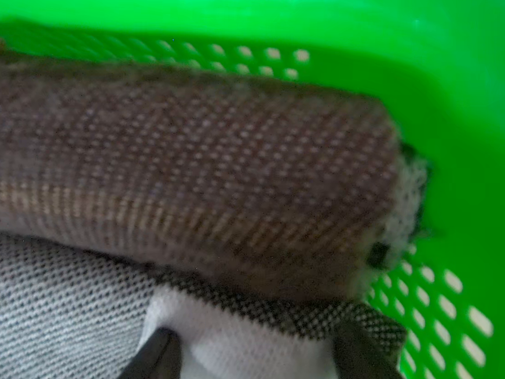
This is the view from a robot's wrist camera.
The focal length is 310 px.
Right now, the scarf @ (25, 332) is 69mm from the gripper tips.
